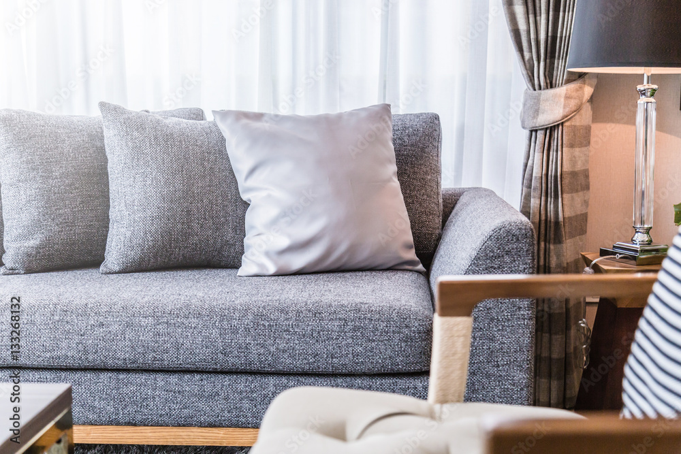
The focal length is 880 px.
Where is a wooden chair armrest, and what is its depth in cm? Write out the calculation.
Position in the image: (533, 287)
Edge pixels: (437, 295), (656, 279)
Apparent size = √((656 − 437)² + (295 − 279)²) = 220 px
Actual size ≈ 37.3 cm
Distance = focal length × actual size / apparent size = 880 × 37.3 / 220 = 149.2 cm
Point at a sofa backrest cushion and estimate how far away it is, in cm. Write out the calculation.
Position in the image: (421, 177)
Edge pixels: (414, 114), (428, 267)
Apparent size = √((428 − 414)² + (267 − 114)²) = 154 px
Actual size ≈ 41.6 cm
Distance = focal length × actual size / apparent size = 880 × 41.6 / 154 = 237.7 cm
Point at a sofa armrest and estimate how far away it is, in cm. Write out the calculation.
Position in the image: (502, 318)
Edge pixels: (475, 188), (510, 402)
Apparent size = √((510 − 475)² + (402 − 188)²) = 217 px
Actual size ≈ 47.0 cm
Distance = focal length × actual size / apparent size = 880 × 47.0 / 217 = 190.6 cm
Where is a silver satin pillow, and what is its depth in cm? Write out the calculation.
Position in the image: (319, 192)
Edge pixels: (213, 114), (423, 269)
Apparent size = √((423 − 213)² + (269 − 114)²) = 261 px
Actual size ≈ 65.1 cm
Distance = focal length × actual size / apparent size = 880 × 65.1 / 261 = 219.5 cm
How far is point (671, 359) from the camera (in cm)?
146.6
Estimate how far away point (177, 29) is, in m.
2.763
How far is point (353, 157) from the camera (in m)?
2.207
